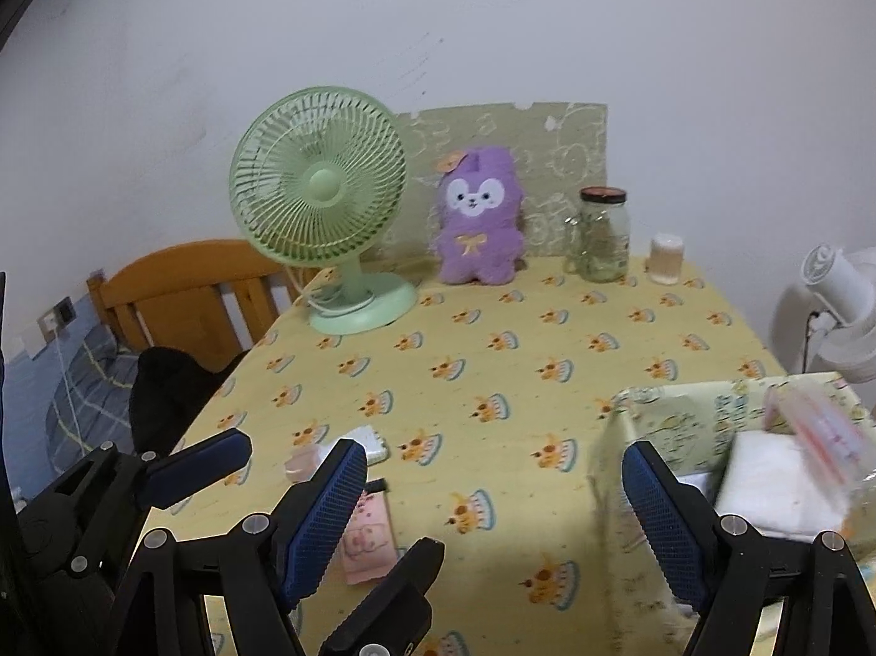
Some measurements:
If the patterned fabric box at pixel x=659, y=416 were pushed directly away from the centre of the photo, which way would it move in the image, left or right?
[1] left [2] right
[2]
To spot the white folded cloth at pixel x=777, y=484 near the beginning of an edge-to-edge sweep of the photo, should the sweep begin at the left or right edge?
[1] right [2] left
[1]
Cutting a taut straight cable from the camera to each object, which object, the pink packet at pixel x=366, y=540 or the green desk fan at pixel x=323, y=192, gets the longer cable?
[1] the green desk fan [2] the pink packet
[1]
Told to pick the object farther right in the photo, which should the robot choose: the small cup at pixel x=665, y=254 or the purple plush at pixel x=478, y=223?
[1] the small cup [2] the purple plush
[1]
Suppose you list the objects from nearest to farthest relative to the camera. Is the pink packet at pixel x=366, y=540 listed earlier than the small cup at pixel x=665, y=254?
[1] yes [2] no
[1]
